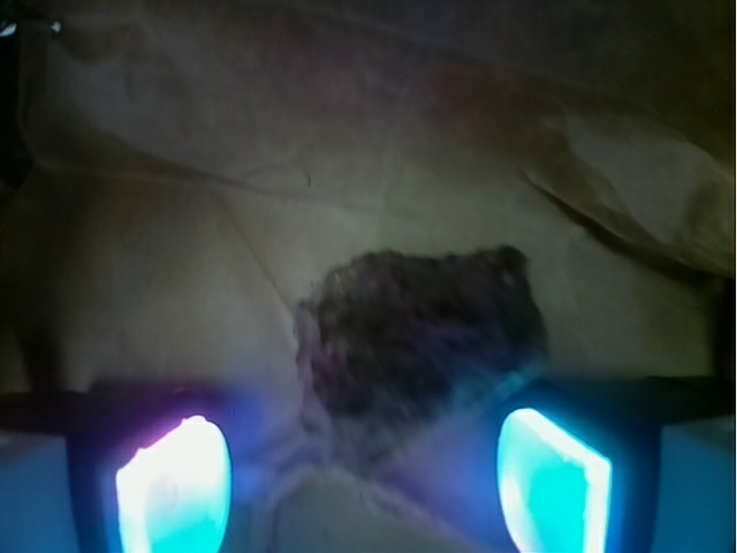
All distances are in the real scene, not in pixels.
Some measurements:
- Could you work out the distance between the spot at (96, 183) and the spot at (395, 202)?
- Roughly 2.6 in in a straight line.
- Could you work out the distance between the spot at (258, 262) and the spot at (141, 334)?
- Roughly 1.2 in in a straight line.
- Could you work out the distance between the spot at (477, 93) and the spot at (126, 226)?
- Roughly 3.0 in in a straight line.
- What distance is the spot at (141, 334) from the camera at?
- Roughly 3.2 in from the viewpoint.
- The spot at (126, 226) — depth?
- Roughly 3.2 in from the viewpoint.
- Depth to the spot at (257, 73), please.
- Around 2.8 in.
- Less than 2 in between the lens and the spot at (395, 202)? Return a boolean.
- False
